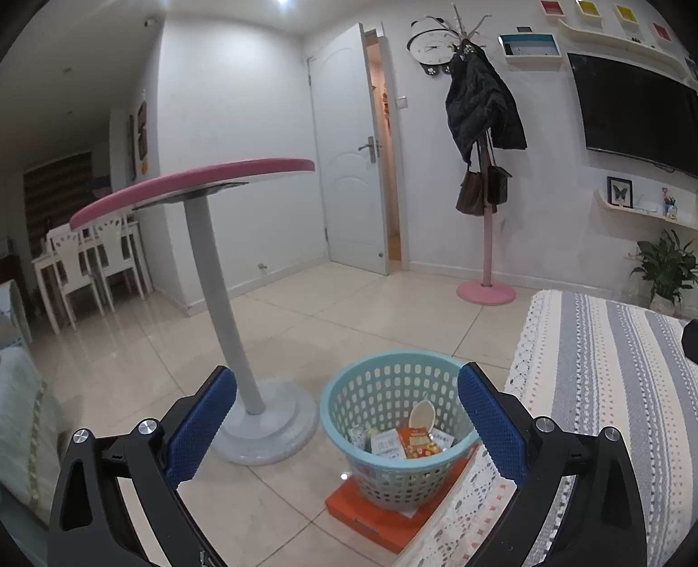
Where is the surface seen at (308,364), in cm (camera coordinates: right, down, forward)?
(-16.5, 33.3, 110.4)

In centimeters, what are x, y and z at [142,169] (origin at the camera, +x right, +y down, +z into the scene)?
(-165.9, -93.3, 164.5)

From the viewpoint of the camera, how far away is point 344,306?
1.619 meters

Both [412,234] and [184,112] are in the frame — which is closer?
[184,112]

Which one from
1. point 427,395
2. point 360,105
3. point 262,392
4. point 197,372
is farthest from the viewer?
point 360,105

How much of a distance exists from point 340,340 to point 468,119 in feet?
4.056

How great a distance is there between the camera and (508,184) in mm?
1430

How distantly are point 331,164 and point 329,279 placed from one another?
978 mm

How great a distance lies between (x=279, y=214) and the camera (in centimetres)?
216.0

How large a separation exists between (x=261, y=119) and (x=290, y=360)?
177.9 cm

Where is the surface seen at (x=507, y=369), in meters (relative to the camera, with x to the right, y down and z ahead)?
(0.592, 0.316, 0.884)

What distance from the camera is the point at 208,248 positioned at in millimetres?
587

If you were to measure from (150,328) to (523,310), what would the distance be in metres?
2.332

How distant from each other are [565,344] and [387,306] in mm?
1202

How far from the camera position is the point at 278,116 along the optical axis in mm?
1908

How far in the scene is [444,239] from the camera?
1.846 metres

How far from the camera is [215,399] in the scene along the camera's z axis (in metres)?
0.089

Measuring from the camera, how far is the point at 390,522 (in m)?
0.384

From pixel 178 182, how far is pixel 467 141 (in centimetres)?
130.5

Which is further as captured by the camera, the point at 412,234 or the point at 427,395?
the point at 412,234

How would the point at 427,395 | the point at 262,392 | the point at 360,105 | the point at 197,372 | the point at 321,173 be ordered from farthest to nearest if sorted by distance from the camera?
the point at 321,173
the point at 360,105
the point at 197,372
the point at 262,392
the point at 427,395

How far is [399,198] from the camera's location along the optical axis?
1.972 m
